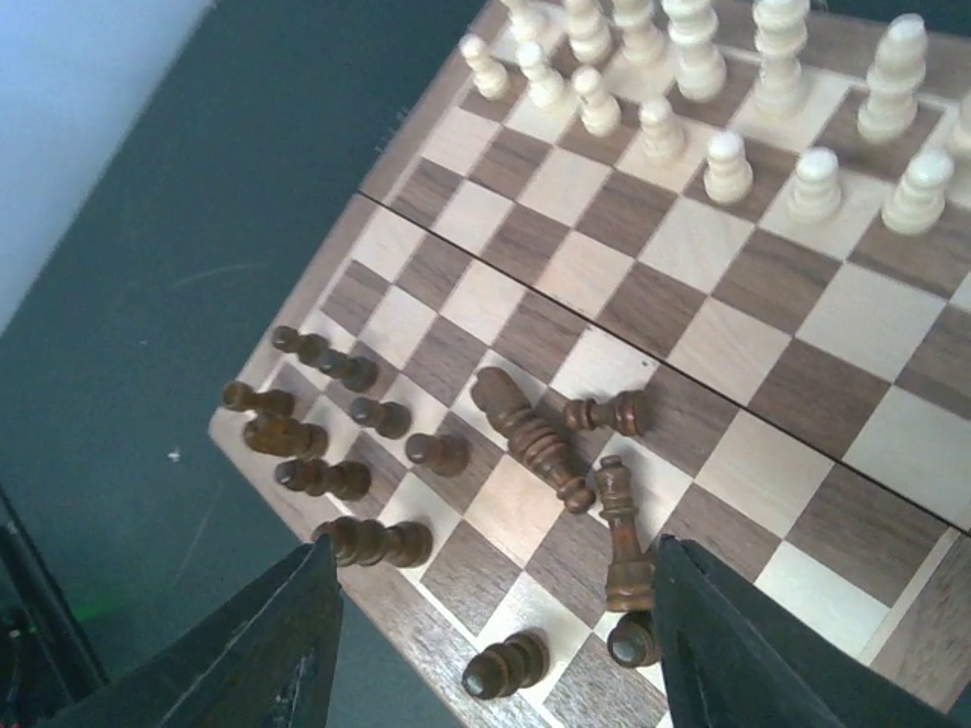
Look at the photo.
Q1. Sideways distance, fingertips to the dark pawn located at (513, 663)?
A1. 0.7 cm to the right.

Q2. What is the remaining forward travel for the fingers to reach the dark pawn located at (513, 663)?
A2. Approx. 5.0 cm.

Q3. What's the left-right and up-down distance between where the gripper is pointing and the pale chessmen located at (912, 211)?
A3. 12.6 cm to the right, 3.6 cm up.

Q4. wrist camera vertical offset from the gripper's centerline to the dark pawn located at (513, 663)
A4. 8.7 cm down.

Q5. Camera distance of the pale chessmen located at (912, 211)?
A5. Approx. 17.8 cm.

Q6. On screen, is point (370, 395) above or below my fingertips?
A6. Above.

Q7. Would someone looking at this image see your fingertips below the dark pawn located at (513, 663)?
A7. No.

